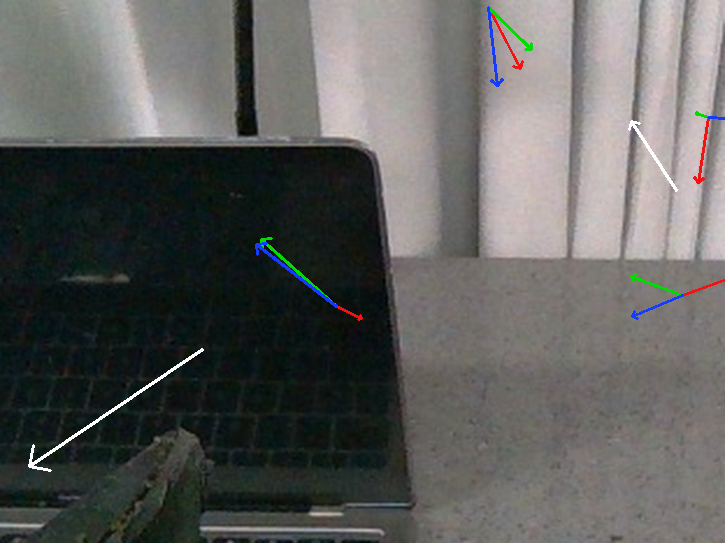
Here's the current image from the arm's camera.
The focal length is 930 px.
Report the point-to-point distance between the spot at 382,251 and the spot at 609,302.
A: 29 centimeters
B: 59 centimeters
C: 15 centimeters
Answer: A
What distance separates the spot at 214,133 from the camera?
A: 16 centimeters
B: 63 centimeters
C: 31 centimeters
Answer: B
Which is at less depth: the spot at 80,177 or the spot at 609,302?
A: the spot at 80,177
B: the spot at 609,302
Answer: A
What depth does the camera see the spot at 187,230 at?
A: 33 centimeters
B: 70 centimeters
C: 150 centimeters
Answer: A
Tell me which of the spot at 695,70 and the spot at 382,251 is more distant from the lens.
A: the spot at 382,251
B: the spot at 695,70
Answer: B
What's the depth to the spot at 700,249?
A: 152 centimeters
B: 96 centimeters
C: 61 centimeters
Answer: C
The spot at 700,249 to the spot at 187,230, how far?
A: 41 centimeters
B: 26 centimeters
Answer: A
